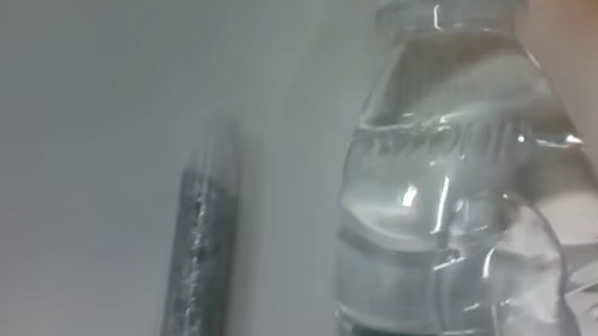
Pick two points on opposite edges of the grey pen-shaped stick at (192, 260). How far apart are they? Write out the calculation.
Physical size ≈ 1.6 cm
Endpoints: (171, 258), (233, 265)
Size in the image = sqrt((233 - 171)^2 + (265 - 258)^2) = 62 px
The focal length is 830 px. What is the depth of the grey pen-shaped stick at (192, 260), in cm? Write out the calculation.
Depth = focal length * physical size / size in the image = 830 * 1.6 / 62 = 21.4 cm
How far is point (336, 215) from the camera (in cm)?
21.2
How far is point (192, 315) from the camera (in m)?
0.205
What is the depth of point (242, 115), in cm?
22.1
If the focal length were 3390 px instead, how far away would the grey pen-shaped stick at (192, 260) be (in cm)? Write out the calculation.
Depth = focal length * physical size / size in the image = 3390 * 1.6 / 62 = 87.5 cm
